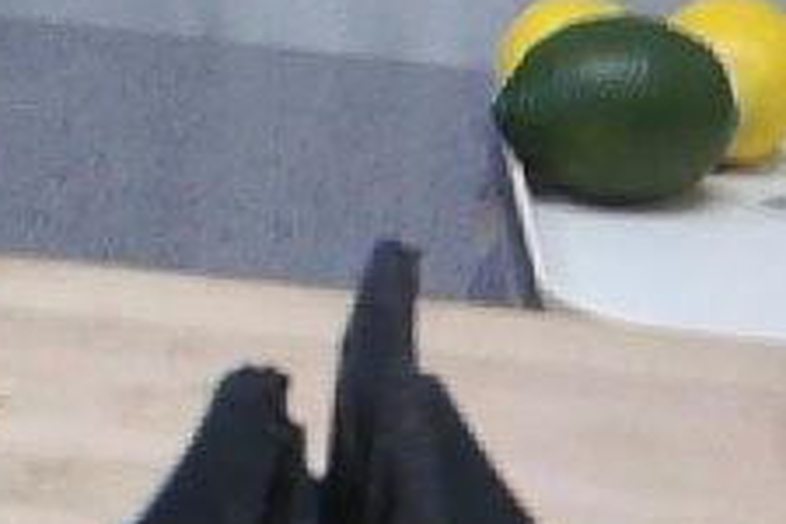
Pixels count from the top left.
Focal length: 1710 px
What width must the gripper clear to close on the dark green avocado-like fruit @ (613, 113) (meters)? 0.076 m.
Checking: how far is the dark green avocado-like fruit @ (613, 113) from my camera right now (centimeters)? 59.3 cm.
